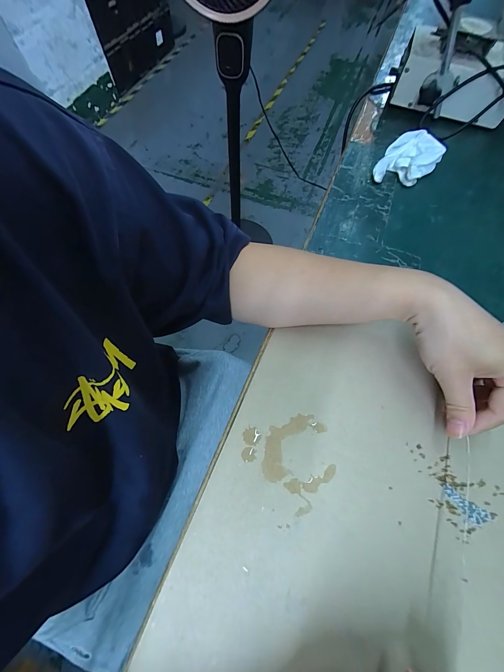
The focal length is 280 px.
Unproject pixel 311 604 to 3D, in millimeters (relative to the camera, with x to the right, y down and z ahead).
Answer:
(45, 204, 213)

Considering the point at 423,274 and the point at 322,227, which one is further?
the point at 322,227

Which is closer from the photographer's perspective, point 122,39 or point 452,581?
point 452,581

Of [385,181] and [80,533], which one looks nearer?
[80,533]

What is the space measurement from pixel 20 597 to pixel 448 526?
1.129ft

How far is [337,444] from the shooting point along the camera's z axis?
0.263m

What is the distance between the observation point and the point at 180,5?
177.7cm

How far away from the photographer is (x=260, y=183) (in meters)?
1.477

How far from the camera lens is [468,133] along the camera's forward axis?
475 mm

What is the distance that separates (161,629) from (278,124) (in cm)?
197.3

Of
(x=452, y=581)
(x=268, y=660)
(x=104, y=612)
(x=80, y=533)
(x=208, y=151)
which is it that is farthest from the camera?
(x=208, y=151)

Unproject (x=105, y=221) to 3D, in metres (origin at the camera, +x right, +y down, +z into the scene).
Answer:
(-0.089, -0.070, 0.171)

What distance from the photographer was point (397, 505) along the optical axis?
0.796 ft

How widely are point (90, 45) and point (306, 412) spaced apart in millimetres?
2084

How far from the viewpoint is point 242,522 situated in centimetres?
23.4

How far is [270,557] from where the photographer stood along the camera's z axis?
0.225 metres

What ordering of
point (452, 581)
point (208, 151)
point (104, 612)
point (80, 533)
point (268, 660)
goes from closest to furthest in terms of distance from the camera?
point (268, 660), point (452, 581), point (80, 533), point (104, 612), point (208, 151)

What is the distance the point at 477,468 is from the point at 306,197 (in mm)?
1433

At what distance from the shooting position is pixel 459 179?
422 millimetres

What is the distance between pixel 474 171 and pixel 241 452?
53.5cm

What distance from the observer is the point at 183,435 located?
17.11 inches

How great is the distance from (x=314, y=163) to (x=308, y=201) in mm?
328

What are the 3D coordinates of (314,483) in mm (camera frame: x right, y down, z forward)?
(55, 131, 249)
